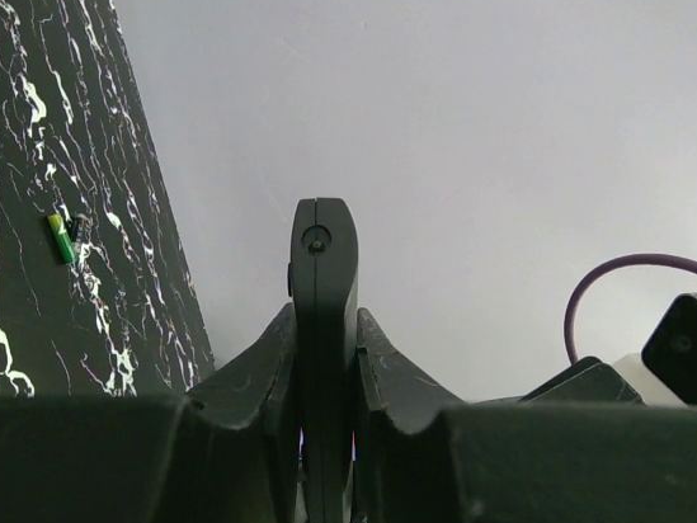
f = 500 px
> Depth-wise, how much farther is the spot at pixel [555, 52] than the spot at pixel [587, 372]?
0.521 meters
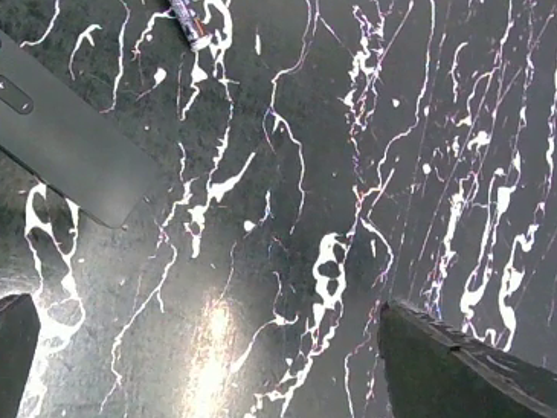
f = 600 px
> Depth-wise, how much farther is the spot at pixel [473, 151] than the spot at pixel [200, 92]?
0.119 meters
